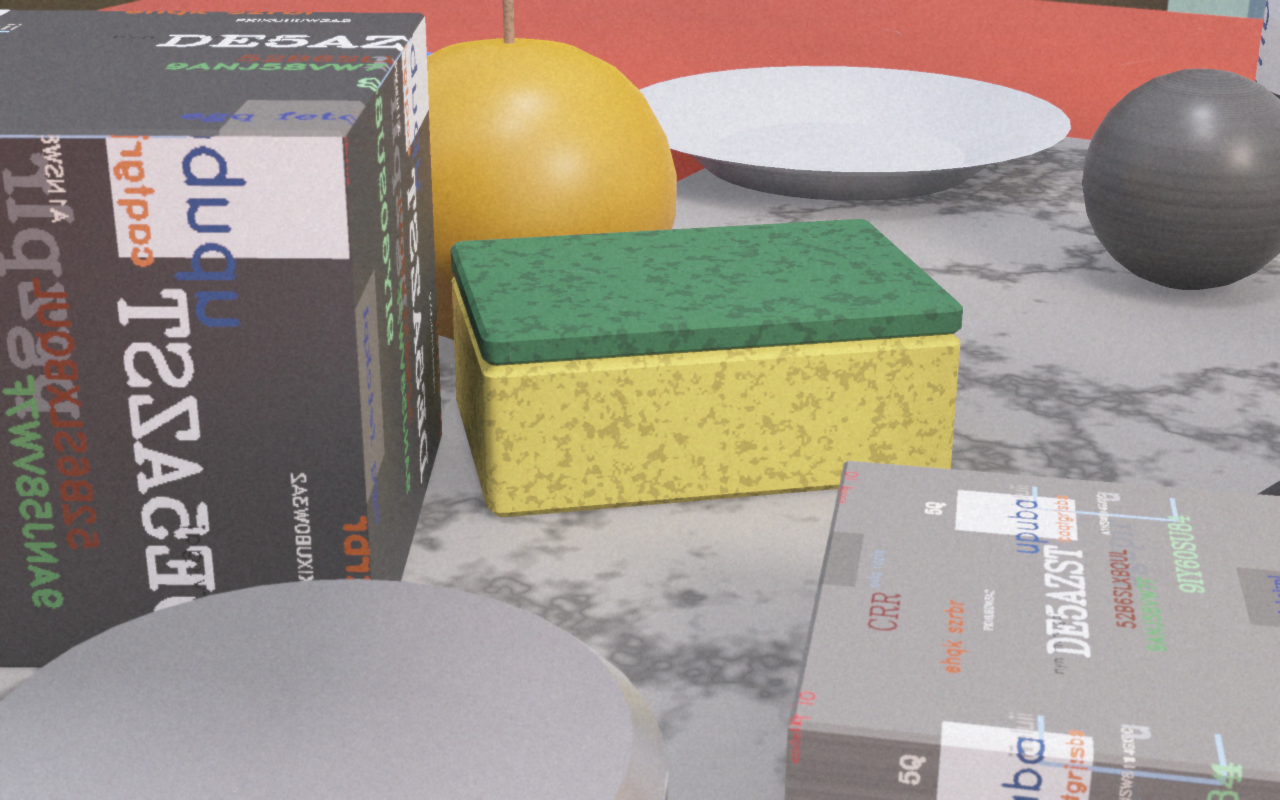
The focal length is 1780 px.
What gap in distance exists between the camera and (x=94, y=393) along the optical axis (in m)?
0.270

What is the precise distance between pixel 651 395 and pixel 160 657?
13.1 centimetres

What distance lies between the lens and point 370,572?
281 mm

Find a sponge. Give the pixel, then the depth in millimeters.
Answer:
[697,363], 334 millimeters

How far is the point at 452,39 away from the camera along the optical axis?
0.779m

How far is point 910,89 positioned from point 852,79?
0.022 m

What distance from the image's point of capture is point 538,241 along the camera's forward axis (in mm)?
378

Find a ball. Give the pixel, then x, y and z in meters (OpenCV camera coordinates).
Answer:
[1188,179], at (0.134, -0.054, 0.434)

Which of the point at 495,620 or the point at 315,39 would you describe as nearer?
the point at 495,620

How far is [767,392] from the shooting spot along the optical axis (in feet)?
1.114

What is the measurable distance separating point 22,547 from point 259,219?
0.223 ft

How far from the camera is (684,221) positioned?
52.3cm

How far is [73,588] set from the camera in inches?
11.12

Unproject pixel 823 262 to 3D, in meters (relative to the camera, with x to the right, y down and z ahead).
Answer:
(0.038, -0.028, 0.366)

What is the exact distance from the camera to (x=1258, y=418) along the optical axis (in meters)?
0.387

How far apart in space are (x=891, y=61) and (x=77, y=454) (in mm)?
525

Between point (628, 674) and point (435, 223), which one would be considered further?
point (435, 223)

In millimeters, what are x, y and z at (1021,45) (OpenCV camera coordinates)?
(166, -154, 772)

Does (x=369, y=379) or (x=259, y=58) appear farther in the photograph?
(x=259, y=58)
